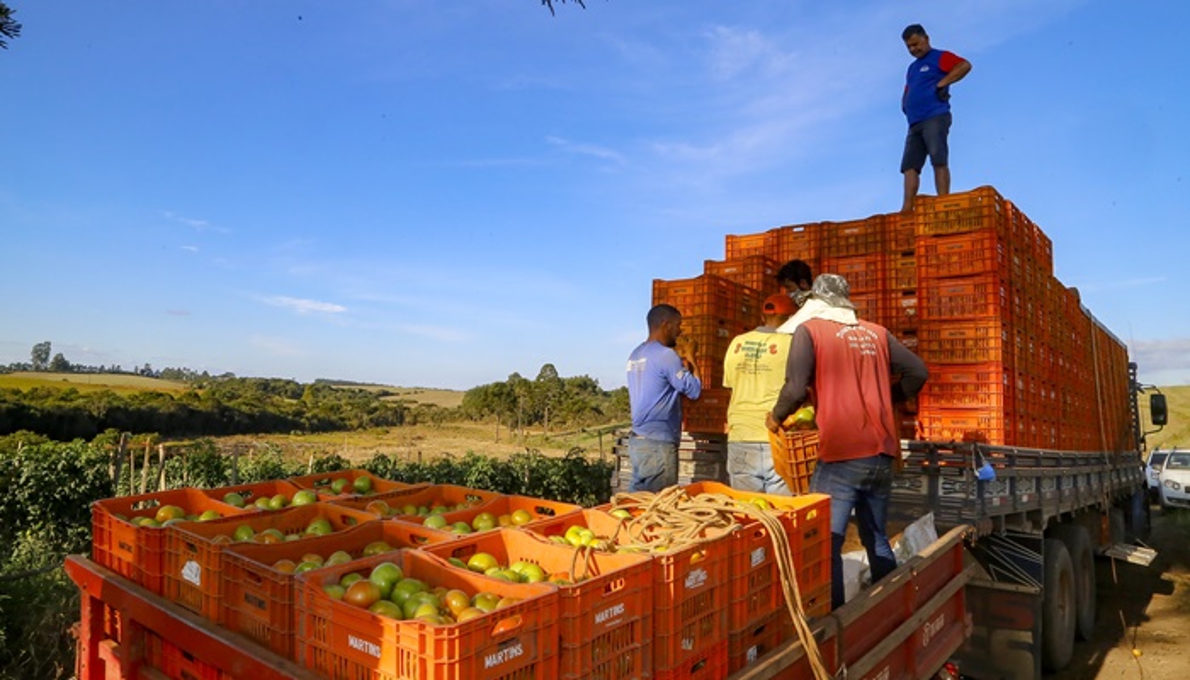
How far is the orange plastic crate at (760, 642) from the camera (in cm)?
307.0
